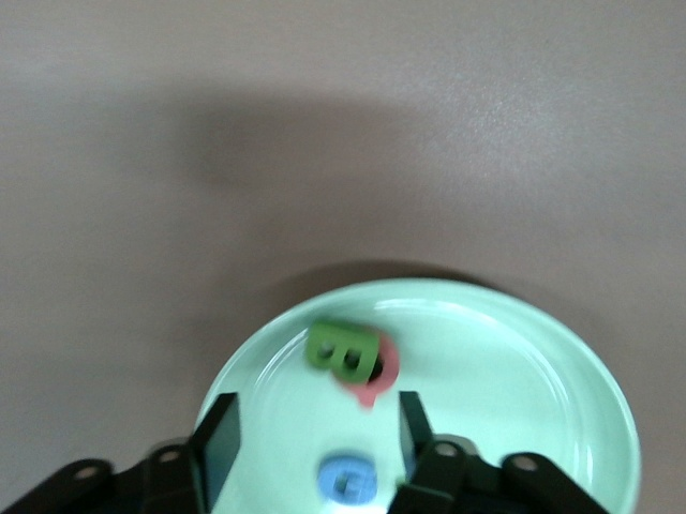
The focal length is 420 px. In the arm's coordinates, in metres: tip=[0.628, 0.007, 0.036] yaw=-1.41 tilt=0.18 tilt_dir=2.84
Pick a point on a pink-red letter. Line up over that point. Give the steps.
Pink-red letter: at (386, 369)
Where the gripper would land: (329, 358)
Gap right in the image ≈ 0.027 m
Gap up in the image ≈ 0.001 m
Image right, in the arm's axes = (cos(yaw), sin(yaw)) = (cos(-1.41), sin(-1.41)) = (0.160, -0.987)
Image up, in the arm's axes = (-sin(yaw), cos(yaw)) = (0.987, 0.160)
Move = gap right · image right + gap up · image up = 0.027 · (0.160, -0.987) + 0.001 · (0.987, 0.160) = (0.005, -0.026) m
Goal = tip + move = (0.628, 0.007) + (0.005, -0.026) = (0.633, -0.019) m
Length of the move = √(0.005² + (-0.026)²) = 0.026 m
Lined up to begin with (within 0.02 m)? 0.026 ≥ 0.02, so no
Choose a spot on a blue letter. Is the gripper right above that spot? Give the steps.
Blue letter: at (347, 478)
Where the gripper would land: (329, 358)
Gap right in the image ≈ 0.009 m
Gap up in the image ≈ -0.066 m
Image right, in the arm's axes = (cos(yaw), sin(yaw)) = (cos(-1.41), sin(-1.41)) = (0.160, -0.987)
Image up, in the arm's axes = (-sin(yaw), cos(yaw)) = (0.987, 0.160)
Move = gap right · image right + gap up · image up = 0.009 · (0.160, -0.987) + (-0.066) · (0.987, 0.160) = (-0.064, -0.019) m
Goal = tip + move = (0.628, 0.007) + (-0.064, -0.019) = (0.564, -0.012) m
Length of the move = √((-0.064)² + (-0.019)²) = 0.067 m
Lined up (within 0.02 m)? 0.067 ≥ 0.02, so no
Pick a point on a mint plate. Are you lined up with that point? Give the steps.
Mint plate: at (515, 376)
Where the gripper would land: (329, 358)
Gap right in the image ≈ 0.088 m
Gap up in the image ≈ -0.005 m
Image right, in the arm's axes = (cos(yaw), sin(yaw)) = (cos(-1.41), sin(-1.41)) = (0.160, -0.987)
Image up, in the arm's axes = (-sin(yaw), cos(yaw)) = (0.987, 0.160)
Move = gap right · image right + gap up · image up = 0.088 · (0.160, -0.987) + (-0.005) · (0.987, 0.160) = (0.009, -0.088) m
Goal = tip + move = (0.628, 0.007) + (0.009, -0.088) = (0.637, -0.081) m
Length of the move = √(0.009² + (-0.088)²) = 0.088 m
Lined up (within 0.02 m)? 0.088 ≥ 0.02, so no
